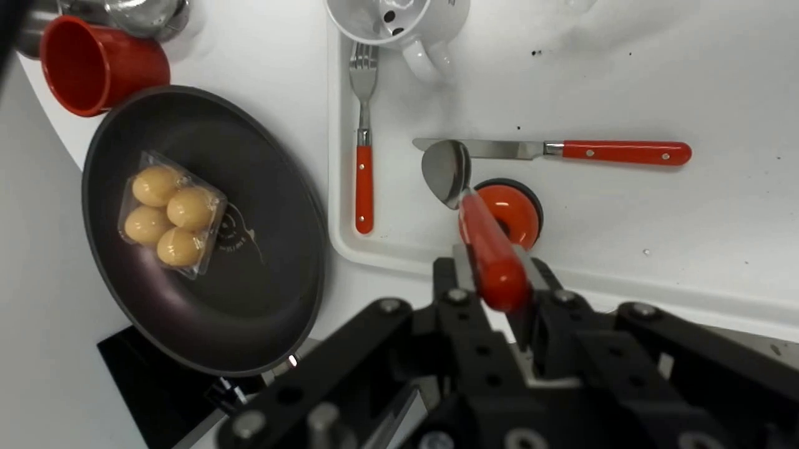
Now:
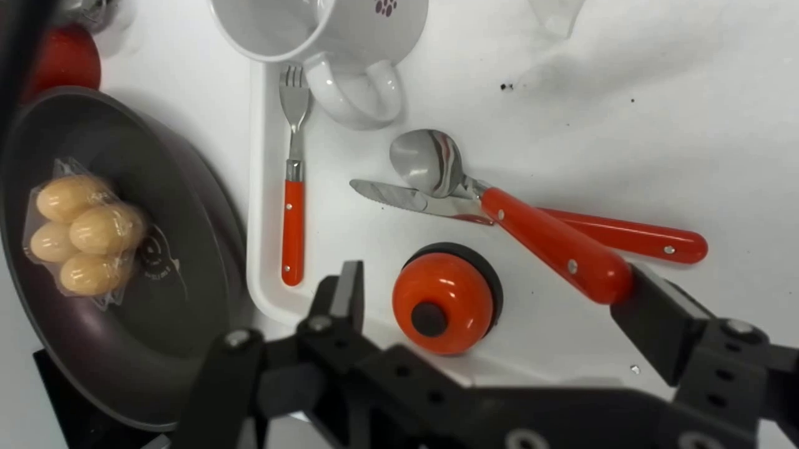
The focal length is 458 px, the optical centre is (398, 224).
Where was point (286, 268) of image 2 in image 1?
[360, 219]
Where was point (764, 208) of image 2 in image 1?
[727, 120]
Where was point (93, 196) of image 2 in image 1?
[179, 180]
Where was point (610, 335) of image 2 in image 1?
[627, 229]
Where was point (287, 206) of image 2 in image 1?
[359, 166]
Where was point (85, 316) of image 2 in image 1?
[167, 290]
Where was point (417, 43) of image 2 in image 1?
[463, 26]
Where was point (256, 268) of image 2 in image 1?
[335, 221]
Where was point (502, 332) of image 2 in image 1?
[544, 240]
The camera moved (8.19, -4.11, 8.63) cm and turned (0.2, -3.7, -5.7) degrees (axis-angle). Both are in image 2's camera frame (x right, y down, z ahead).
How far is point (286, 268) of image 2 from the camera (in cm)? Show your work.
Same point in image 1: (360, 219)
Lens distortion: small
With the camera's turn undone = (360, 219) rotated by (-0.2, 3.7, 5.7) degrees = (390, 218)
Shift in x = 390 - 286 = 104 px
Pixels from centre = 390 - 398 = -8 px
Depth = (focal length · move right - pixels from centre · move ahead) / shift = (458 · 8.19 - (-8) · 8.63) / 104 = (3751.02 - (-69.04)) / 104 = 3820.06 / 104 = 36.7 cm
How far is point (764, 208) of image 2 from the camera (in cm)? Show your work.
Same point in image 1: (727, 120)
Lens distortion: small
With the camera's turn undone = (727, 120) rotated by (-0.2, 3.7, 5.7) degrees = (783, 153)
Shift in y = 153 - 208 = -55 px
Pixels from centre = 153 - 224 = -71 px
Depth = (focal length · move down - pixels from centre · move ahead) / shift = (458 · (-4.11) - (-71) · 8.63) / (-55) = (-1882.38 - (-612.73)) / (-55) = -1269.65 / (-55) = 23.1 cm
